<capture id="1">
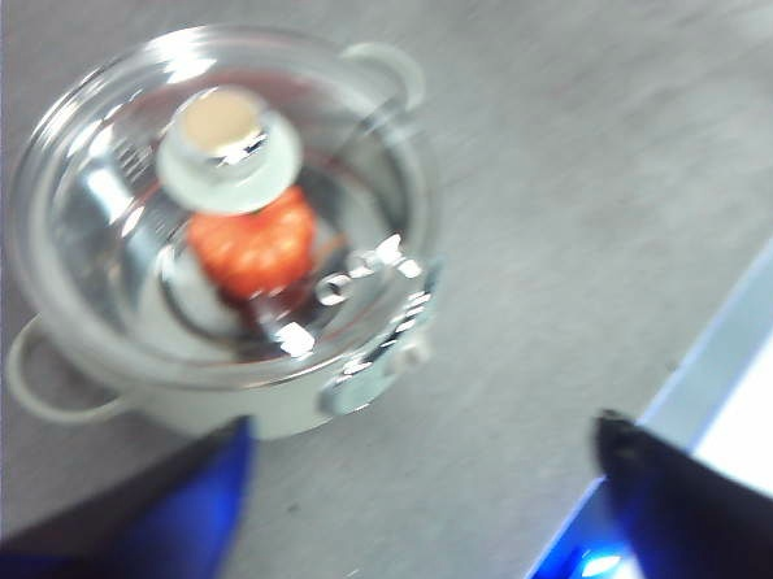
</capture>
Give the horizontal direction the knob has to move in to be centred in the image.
Right
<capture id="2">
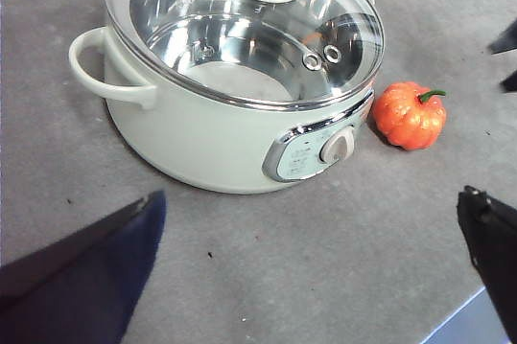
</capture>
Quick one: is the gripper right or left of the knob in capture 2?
Left
